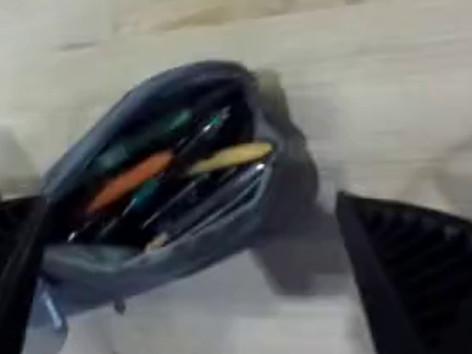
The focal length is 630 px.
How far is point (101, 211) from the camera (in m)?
0.365
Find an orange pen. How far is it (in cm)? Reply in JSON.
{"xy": [127, 182], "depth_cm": 35.7}
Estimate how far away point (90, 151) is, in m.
0.351
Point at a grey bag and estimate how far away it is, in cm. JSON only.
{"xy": [95, 273], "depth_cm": 34.0}
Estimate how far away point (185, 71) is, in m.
0.346
